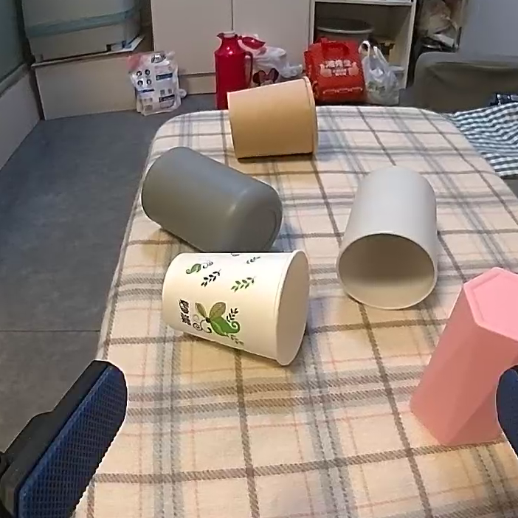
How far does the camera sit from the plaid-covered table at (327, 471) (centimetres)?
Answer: Maybe 23 cm.
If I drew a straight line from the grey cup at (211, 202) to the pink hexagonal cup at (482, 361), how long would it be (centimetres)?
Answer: It's about 22 cm.
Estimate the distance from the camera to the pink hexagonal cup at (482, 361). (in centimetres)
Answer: Roughly 21 cm.
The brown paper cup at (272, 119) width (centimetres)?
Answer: roughly 9 cm
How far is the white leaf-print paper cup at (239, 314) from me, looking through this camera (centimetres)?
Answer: I'd say 26 cm.
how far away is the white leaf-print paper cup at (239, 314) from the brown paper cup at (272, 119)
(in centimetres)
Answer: It comes to 25 cm.
